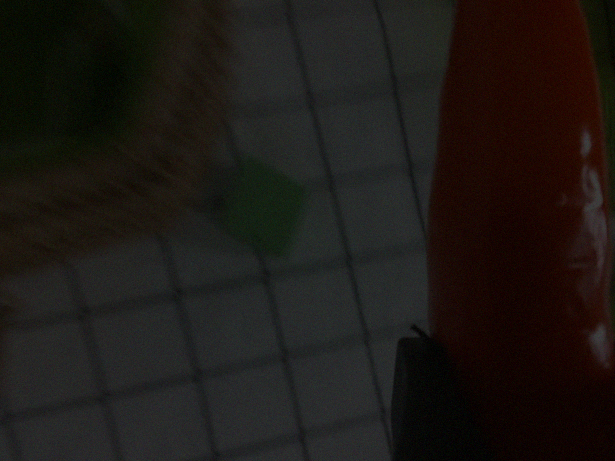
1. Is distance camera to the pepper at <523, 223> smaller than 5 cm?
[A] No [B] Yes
[A]
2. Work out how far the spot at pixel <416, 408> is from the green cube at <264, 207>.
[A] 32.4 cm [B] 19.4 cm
[B]
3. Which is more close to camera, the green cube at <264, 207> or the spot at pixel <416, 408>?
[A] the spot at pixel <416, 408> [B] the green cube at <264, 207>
[A]
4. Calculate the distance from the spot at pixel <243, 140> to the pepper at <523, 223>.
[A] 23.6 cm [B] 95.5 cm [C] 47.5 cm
[A]
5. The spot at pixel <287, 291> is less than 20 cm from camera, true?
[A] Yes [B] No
[B]
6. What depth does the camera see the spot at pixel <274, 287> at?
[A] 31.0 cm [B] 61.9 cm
[A]
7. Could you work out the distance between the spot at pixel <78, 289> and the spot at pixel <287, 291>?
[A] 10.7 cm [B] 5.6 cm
[A]
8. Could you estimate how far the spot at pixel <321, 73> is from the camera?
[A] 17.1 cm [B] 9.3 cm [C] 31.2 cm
[C]
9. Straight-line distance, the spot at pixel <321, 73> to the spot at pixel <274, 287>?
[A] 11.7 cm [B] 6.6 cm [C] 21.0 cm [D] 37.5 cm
[A]
